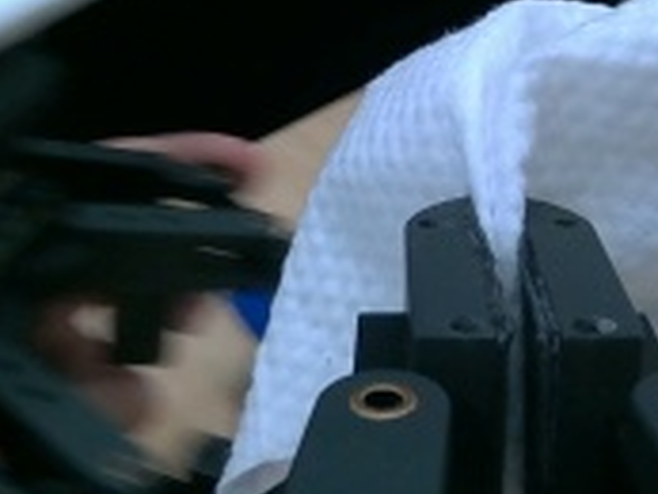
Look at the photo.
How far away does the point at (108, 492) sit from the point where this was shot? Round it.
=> The camera is 0.15 metres from the point at (108, 492).
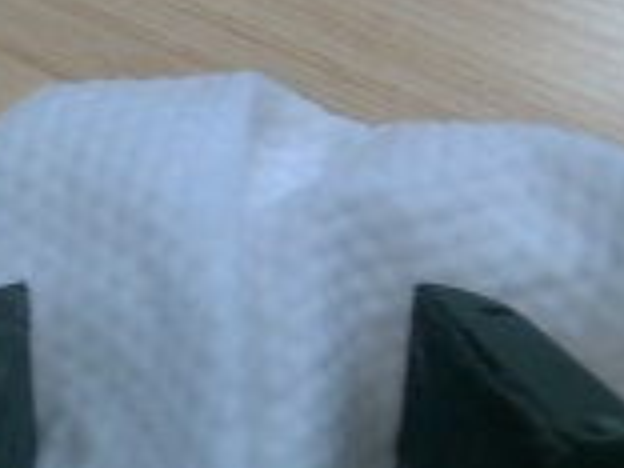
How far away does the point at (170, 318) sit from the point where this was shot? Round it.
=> The camera is 0.09 metres from the point at (170, 318).
